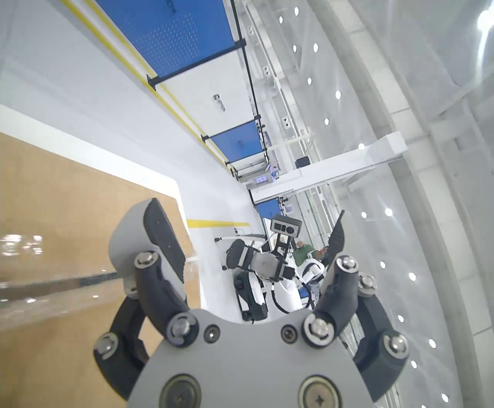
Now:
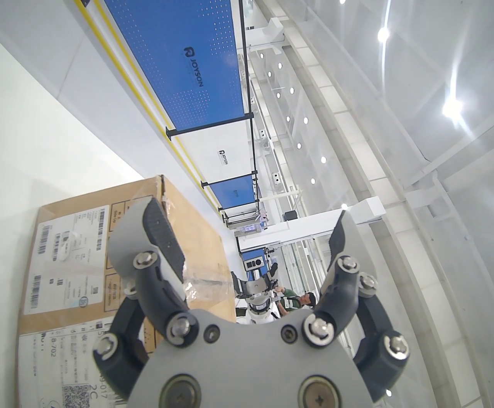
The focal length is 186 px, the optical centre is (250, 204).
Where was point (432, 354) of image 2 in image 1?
[447, 289]
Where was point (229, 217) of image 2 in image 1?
[238, 170]
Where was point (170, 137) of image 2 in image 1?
[154, 87]
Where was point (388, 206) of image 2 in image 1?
[410, 142]
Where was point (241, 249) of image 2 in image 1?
[255, 201]
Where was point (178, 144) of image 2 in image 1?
[166, 94]
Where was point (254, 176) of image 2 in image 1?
[258, 122]
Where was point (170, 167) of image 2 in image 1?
[162, 124]
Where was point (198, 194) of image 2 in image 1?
[200, 150]
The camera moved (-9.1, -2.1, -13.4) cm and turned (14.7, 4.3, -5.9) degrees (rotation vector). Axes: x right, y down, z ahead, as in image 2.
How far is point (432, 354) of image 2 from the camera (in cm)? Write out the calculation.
Match in image 1: (447, 289)
Lens distortion: too large to triangulate
Depth by eye ≈ 438.1 cm
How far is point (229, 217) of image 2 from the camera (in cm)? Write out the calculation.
Match in image 1: (238, 170)
Lens distortion: small
Corrected for the turn = (238, 170) rotated by (-14.7, -4.3, 5.9) degrees = (225, 216)
Shift in x = 225 − 229 = -4 px, too small to triangulate
Depth by eye ≈ 563.0 cm
